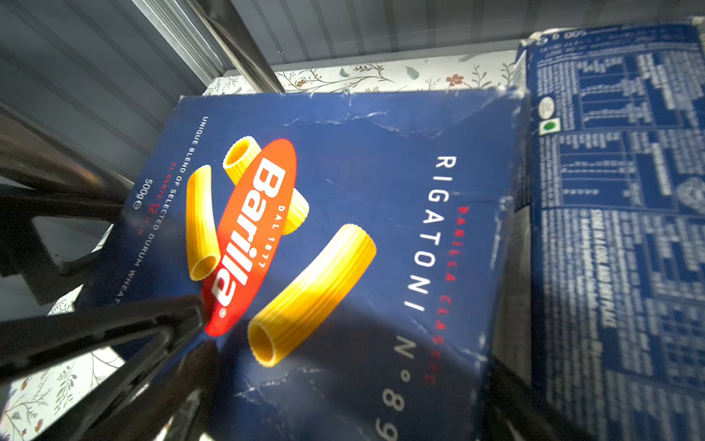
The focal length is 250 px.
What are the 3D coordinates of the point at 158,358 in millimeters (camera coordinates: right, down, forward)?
(-62, 45, 83)

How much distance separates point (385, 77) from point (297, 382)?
35.5 cm

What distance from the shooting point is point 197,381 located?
0.082m

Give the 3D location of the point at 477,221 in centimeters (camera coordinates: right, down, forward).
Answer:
(3.9, 0.1, 7.0)

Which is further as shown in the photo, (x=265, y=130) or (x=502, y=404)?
(x=265, y=130)

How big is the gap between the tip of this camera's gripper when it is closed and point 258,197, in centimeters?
7.0

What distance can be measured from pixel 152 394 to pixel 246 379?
2.7cm

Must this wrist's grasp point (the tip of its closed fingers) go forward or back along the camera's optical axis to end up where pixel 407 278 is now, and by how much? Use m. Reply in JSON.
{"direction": "back", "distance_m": 0.022}

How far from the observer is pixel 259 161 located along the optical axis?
0.112 meters

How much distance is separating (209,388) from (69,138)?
1.764 feet

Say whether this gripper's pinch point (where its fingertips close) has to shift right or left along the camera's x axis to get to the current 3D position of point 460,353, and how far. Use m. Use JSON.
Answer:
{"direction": "right", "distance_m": 0.030}

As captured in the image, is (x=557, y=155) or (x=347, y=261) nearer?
(x=347, y=261)

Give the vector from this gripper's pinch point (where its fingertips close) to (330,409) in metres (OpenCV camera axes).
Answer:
(-0.004, 0.002, -0.023)

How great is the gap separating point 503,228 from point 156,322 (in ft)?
0.370

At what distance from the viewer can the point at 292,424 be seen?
0.247 ft

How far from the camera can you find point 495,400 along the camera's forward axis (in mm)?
76

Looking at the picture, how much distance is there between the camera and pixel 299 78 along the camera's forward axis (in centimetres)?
41.5

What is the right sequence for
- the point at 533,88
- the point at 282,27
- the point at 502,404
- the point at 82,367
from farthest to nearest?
the point at 282,27 > the point at 82,367 > the point at 533,88 > the point at 502,404

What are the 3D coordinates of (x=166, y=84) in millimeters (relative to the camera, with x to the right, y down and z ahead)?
(-358, -251, 504)

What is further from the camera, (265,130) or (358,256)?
(265,130)

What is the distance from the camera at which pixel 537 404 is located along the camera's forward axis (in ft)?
0.210

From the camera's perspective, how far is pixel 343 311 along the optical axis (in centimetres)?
8.0

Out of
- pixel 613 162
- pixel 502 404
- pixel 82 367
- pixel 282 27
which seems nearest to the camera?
pixel 502 404

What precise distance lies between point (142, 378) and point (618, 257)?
0.565ft

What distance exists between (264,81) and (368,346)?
9.18 inches

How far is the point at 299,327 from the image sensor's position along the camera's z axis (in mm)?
84

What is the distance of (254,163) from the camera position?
0.113m
